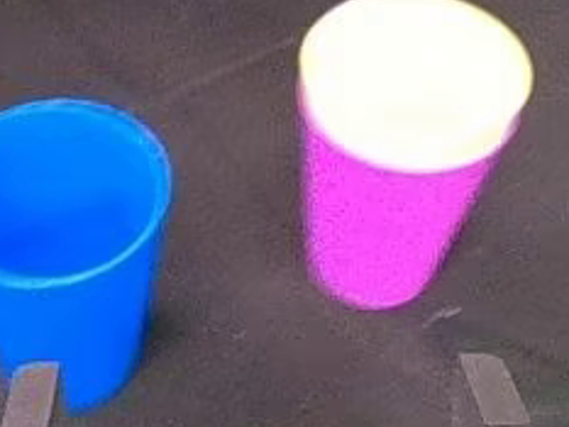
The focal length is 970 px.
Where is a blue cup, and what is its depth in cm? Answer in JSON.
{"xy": [45, 206], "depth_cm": 29.9}
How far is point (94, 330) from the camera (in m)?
0.260
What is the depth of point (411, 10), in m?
0.298
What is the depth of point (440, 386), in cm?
30.7
